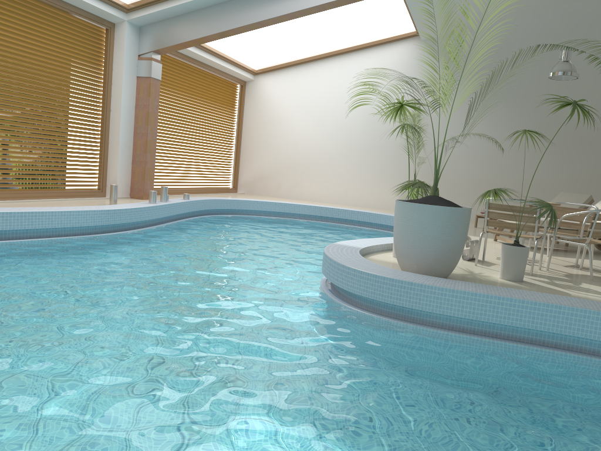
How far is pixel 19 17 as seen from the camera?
292 inches

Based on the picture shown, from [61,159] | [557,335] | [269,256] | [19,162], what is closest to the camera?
[557,335]

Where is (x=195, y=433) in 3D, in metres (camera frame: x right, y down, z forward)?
(-0.43, 0.84, 2.11)

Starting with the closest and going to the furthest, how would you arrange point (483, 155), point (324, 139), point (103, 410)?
point (103, 410)
point (483, 155)
point (324, 139)

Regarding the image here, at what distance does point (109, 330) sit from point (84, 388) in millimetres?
823

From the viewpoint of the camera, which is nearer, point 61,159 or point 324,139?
point 61,159

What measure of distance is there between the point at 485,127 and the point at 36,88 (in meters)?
9.34

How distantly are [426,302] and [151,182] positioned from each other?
22.9 ft

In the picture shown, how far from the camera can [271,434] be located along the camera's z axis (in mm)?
2162

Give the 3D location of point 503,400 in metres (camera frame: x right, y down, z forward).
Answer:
(1.06, 0.92, 2.73)

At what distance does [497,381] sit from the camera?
9.77 ft

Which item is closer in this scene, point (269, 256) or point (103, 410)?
point (103, 410)

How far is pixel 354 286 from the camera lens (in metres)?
4.26

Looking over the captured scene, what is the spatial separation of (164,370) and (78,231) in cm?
442

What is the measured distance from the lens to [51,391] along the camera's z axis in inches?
92.5

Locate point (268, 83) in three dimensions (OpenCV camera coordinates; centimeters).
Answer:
(-85, -378, 1381)

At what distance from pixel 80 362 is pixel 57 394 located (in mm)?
386

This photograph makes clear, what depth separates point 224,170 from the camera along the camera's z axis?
14.0 metres

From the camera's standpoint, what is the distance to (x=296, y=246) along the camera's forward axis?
738cm

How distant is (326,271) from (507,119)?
29.5 feet

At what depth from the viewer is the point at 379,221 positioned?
10.6 m

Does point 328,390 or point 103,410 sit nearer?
point 103,410

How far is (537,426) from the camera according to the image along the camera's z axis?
247 cm
